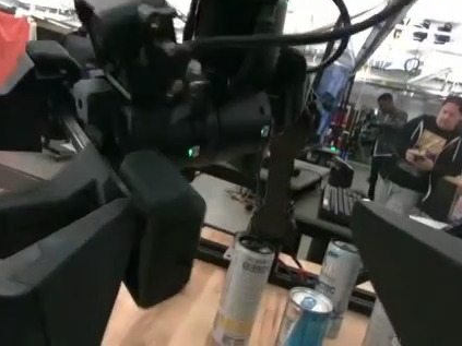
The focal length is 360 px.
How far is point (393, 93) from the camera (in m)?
4.182
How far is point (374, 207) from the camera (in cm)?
9.6
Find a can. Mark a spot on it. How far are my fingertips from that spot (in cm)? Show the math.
Where the fingertips would meet: at (244, 214), depth ≈ 11.0 cm
Can: at (309, 306), depth ≈ 41.1 cm
Ahead = object depth - fingertip depth = 41.1 - 11.0 = 30.1 cm
Right of the fingertips ≈ 10.4 cm
Down from the fingertips ≈ 16.0 cm
Total distance = √(ahead² + right² + down²) = √(30.1² + 10.4² + 16.0²) = 35.6 cm
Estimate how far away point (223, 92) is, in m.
0.219
